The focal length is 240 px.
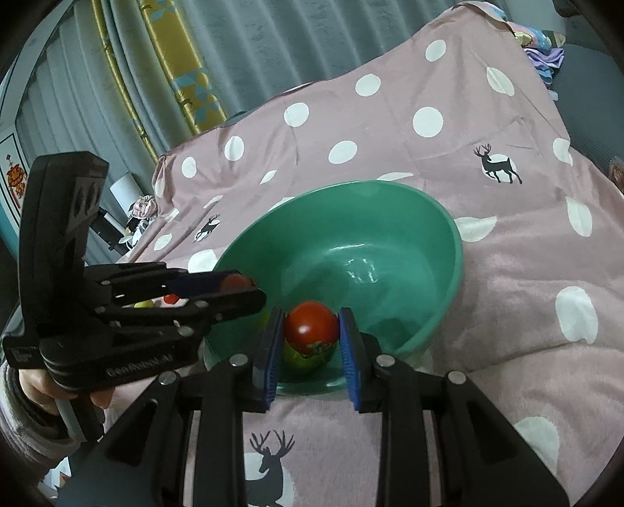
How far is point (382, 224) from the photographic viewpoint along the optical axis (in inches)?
9.36

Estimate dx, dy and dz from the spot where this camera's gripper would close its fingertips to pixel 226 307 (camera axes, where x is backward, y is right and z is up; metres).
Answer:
(-0.005, -0.053, 0.006)

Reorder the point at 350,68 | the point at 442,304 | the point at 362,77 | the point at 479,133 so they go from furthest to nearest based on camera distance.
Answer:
the point at 350,68 → the point at 362,77 → the point at 479,133 → the point at 442,304

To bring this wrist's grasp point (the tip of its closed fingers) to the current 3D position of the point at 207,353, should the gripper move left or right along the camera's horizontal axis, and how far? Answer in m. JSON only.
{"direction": "left", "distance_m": 0.071}

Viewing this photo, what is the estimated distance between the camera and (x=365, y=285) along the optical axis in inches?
9.09

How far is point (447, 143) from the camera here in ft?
1.227

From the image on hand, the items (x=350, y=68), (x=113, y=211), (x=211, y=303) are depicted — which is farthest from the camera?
(x=113, y=211)

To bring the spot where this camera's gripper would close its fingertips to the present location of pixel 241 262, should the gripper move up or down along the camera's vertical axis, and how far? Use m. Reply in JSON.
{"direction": "up", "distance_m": 0.029}

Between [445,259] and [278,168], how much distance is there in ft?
1.647

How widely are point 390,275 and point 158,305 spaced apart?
37.2 centimetres

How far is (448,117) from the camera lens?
36.0 cm

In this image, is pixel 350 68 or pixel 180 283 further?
pixel 350 68

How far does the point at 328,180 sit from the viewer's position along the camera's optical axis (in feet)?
1.465

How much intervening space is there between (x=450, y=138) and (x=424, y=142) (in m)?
0.057

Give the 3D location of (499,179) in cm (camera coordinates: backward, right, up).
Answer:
(-28.2, 29.7, 12.1)

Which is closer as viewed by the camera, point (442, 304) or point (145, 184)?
point (442, 304)

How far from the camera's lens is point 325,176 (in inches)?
18.31

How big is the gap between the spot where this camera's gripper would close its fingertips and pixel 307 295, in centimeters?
12.2

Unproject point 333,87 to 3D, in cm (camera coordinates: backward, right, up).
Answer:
(-50.4, 5.1, 43.0)

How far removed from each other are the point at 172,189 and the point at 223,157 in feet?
0.812

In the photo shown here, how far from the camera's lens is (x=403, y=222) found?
216mm

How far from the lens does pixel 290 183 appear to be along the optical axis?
501 millimetres

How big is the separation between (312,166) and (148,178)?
48.05 inches

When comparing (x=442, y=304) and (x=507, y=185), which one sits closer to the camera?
(x=442, y=304)

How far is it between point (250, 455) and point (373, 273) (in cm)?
20.4

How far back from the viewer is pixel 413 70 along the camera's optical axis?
1.263ft

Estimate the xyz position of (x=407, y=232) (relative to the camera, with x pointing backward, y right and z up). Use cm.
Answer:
(-21.6, 9.0, 2.2)
